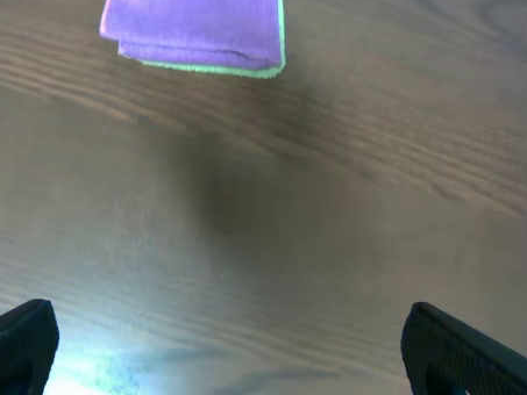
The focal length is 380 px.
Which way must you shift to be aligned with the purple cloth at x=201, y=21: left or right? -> left
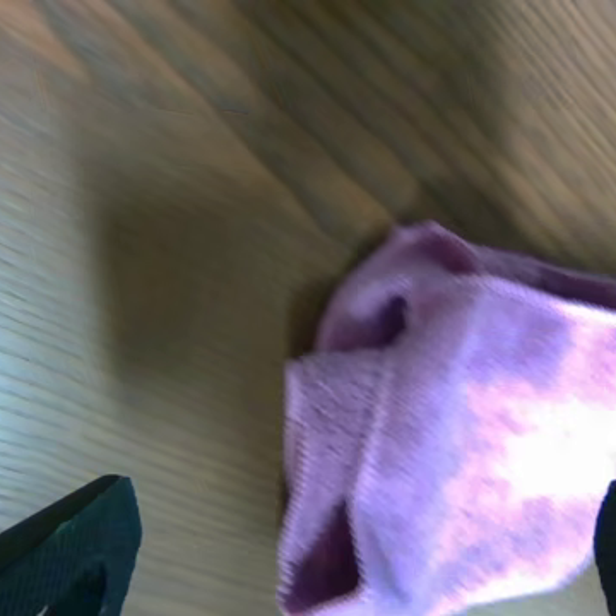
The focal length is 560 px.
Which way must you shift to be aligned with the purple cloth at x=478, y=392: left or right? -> right
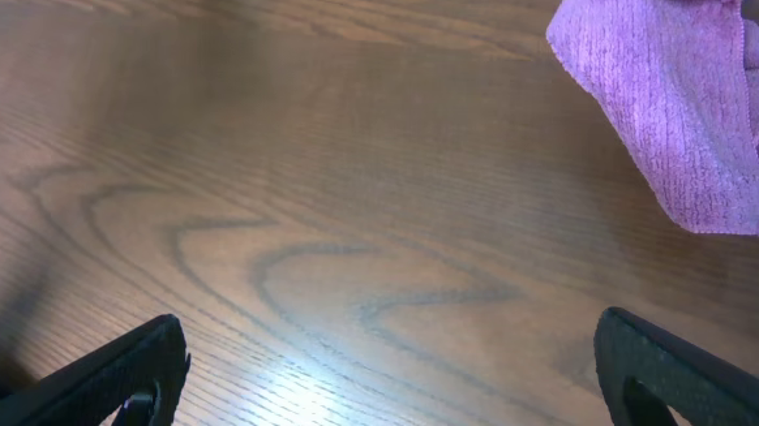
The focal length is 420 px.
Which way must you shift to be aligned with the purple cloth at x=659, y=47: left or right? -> right
